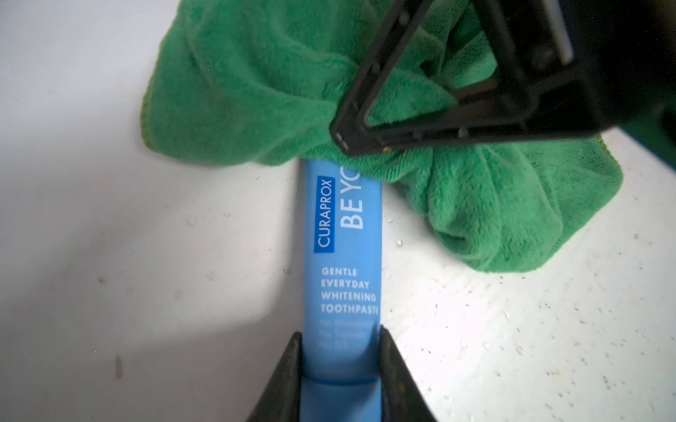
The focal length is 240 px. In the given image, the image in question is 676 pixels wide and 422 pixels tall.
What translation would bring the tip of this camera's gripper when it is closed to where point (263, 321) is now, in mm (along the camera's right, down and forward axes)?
(-31, -5, 5)

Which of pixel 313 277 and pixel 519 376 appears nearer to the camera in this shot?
pixel 313 277

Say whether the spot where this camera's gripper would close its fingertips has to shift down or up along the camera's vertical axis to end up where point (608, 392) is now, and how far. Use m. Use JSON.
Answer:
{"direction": "down", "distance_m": 0.033}

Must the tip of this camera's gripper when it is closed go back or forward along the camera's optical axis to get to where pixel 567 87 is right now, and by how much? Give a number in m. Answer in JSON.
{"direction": "back", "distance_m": 0.038}

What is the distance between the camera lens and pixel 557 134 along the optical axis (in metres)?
0.062

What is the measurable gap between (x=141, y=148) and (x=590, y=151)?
0.216 metres

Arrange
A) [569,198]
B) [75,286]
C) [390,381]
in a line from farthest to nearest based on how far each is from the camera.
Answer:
1. [569,198]
2. [75,286]
3. [390,381]

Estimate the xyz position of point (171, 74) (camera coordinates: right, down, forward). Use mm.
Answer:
(-61, -46, 88)

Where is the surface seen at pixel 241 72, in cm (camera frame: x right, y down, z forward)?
(-3.3, -4.3, 8.1)

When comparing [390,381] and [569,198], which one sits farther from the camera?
[569,198]

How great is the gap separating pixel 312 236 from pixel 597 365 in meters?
0.153

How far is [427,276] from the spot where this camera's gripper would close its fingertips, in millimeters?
51

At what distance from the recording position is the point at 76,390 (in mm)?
86

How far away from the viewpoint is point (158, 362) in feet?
0.301

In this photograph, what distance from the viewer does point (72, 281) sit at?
9.3 centimetres

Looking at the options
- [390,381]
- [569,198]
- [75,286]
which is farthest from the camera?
[569,198]

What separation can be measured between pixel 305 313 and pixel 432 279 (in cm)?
6.3

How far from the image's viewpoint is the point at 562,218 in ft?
0.371

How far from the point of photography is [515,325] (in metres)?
0.115

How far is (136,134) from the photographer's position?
0.362 feet

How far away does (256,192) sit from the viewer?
0.368 feet

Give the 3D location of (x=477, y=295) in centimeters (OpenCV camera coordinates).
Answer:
(6.9, 4.0, 11.5)

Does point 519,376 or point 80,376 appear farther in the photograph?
point 519,376

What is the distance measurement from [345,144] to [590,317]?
5.95 inches

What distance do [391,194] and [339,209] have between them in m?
0.038

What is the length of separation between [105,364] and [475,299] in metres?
0.157

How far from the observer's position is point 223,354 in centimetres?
9.6
